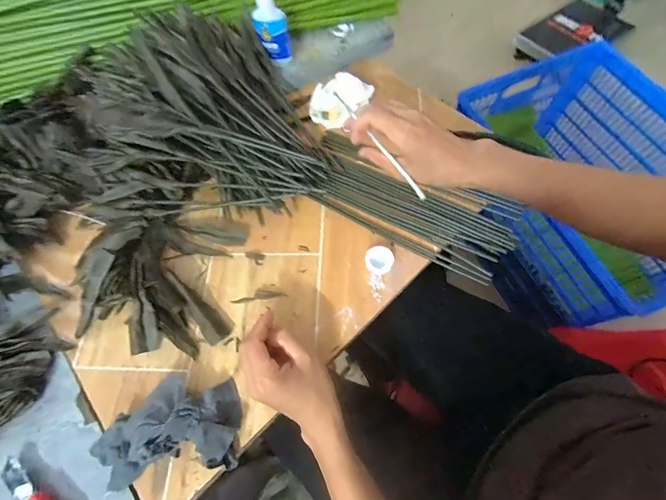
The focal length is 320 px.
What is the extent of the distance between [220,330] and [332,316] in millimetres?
132

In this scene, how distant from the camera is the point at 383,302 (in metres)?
0.370

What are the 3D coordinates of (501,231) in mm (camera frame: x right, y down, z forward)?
(202, -22, 379)

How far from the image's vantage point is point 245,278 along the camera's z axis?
0.393m

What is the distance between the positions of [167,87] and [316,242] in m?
0.260

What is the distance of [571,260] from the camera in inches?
27.52

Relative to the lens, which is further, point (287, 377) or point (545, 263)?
point (545, 263)

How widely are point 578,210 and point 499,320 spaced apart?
0.619 ft

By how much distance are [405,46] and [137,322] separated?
228.2 cm

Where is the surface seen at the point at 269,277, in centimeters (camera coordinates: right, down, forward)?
(-7.9, 3.4, 39.0)

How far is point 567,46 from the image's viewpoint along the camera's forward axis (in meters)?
1.357

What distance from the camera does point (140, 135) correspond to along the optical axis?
397 mm

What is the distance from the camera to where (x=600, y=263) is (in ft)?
2.062

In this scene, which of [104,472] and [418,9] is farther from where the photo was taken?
[418,9]

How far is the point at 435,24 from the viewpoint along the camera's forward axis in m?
1.890

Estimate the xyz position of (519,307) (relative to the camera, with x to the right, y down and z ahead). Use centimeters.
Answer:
(54.9, 17.0, 93.1)

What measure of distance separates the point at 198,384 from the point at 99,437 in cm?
11.4

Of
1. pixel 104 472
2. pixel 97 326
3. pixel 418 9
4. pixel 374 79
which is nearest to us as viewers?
pixel 104 472

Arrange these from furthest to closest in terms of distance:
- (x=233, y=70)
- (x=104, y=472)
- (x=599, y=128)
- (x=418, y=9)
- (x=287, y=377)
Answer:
(x=418, y=9)
(x=599, y=128)
(x=233, y=70)
(x=104, y=472)
(x=287, y=377)

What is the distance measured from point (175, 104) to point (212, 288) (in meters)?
0.232

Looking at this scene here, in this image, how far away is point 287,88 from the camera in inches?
19.73

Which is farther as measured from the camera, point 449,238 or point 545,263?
point 545,263

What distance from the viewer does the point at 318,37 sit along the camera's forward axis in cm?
52.0
